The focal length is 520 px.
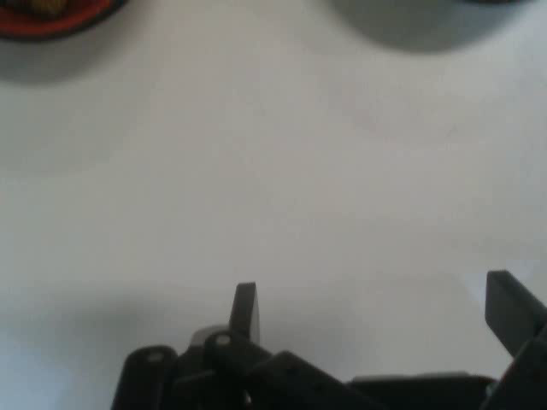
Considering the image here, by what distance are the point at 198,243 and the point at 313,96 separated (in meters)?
0.091

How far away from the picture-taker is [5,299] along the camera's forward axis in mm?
246

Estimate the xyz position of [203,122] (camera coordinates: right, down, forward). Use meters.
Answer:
(-0.034, -0.040, 0.251)

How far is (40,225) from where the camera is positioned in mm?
247

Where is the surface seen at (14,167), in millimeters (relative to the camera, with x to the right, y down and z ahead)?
(-123, -17, 248)

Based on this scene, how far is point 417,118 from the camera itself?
25.5cm

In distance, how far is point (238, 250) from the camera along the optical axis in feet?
0.818

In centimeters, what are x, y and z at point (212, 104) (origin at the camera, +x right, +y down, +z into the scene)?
(-3.0, -4.9, 25.1)

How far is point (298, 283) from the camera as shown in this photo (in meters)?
0.250

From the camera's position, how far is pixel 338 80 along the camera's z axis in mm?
254

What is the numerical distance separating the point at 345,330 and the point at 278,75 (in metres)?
0.129

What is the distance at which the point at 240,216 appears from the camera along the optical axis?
9.84 inches

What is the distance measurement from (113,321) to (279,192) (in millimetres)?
101

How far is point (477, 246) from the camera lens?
252 mm

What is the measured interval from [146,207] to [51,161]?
50 mm

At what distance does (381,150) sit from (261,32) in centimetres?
8.2

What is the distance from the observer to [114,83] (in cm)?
25.0

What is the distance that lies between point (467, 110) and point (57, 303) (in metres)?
0.219
